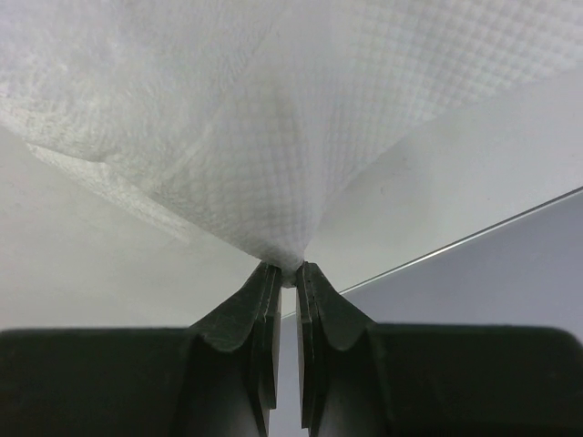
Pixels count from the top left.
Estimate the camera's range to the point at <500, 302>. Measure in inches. 11.6 inches
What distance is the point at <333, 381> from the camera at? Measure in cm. 4.8 centimetres
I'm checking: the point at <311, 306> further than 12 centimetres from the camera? No
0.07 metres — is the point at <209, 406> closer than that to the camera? Yes
